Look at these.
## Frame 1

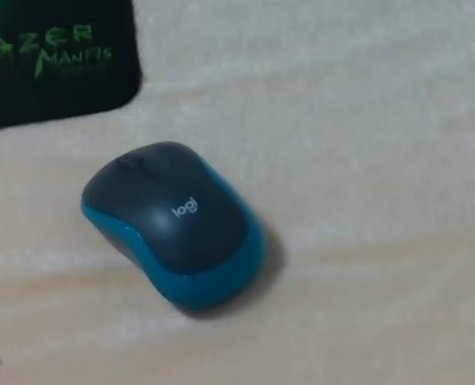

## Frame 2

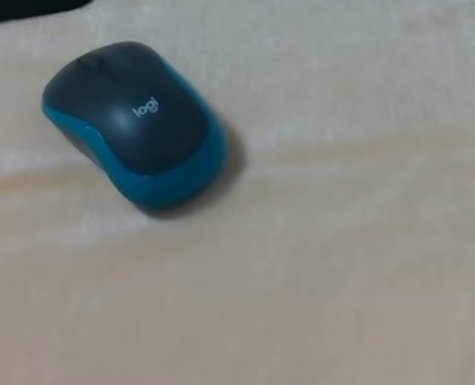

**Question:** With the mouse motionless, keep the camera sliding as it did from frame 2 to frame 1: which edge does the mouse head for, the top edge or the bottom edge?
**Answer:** the bottom edge

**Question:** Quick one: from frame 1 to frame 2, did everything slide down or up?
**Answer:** up

